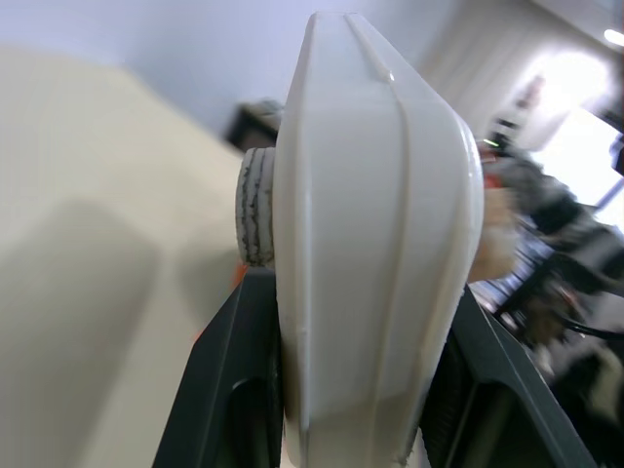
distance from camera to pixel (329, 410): 0.065 m
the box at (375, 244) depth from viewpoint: 0.055 m
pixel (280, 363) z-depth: 0.062 m
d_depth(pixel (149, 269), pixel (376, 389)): 0.233 m
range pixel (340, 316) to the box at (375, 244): 0.012 m
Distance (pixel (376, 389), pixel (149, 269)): 0.269 m
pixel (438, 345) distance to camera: 0.058 m
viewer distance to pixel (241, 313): 0.066 m
